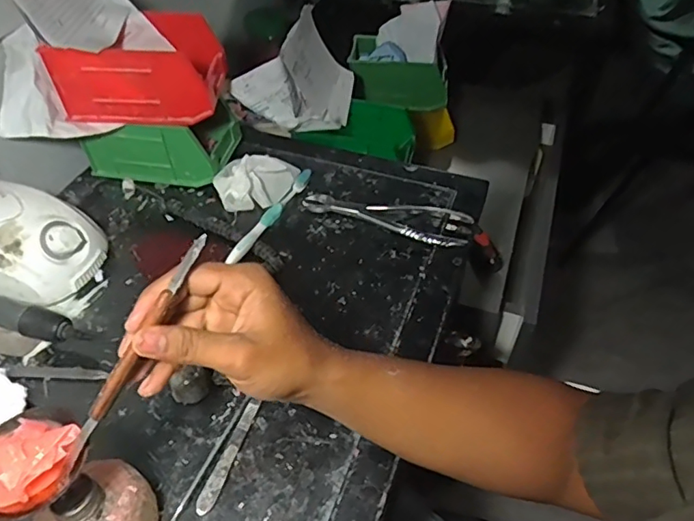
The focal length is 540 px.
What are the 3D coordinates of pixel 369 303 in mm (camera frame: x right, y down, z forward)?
(22, 43, 537)

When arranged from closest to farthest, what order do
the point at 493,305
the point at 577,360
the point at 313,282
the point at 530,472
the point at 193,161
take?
the point at 530,472 → the point at 313,282 → the point at 193,161 → the point at 493,305 → the point at 577,360

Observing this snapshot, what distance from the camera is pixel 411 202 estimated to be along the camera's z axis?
2.078 feet

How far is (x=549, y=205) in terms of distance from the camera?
835mm

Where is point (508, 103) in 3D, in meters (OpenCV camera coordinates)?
(0.302, -0.292, 1.000)

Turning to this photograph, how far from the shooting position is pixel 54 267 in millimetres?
524

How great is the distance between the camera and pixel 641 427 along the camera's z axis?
14.23 inches

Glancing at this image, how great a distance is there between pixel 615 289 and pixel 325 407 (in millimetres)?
1255

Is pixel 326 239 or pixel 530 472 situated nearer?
pixel 530 472

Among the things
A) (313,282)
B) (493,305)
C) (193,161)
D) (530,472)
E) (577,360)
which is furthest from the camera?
(577,360)

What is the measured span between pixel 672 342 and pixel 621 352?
12.6 cm

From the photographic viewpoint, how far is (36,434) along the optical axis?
0.34 metres

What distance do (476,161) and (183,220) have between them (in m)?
0.55

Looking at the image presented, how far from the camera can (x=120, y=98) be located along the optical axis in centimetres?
59.0

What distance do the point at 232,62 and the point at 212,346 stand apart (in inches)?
32.82

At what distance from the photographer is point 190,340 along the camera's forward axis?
0.34 meters

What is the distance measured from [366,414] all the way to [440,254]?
0.788 feet

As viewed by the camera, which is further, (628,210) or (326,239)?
(628,210)

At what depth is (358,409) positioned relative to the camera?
0.39m

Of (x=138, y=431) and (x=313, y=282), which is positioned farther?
(x=313, y=282)

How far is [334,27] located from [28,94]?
69.3 centimetres

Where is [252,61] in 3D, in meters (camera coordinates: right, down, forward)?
(-0.180, -0.379, 1.032)

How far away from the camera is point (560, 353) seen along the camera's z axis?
1.35 metres
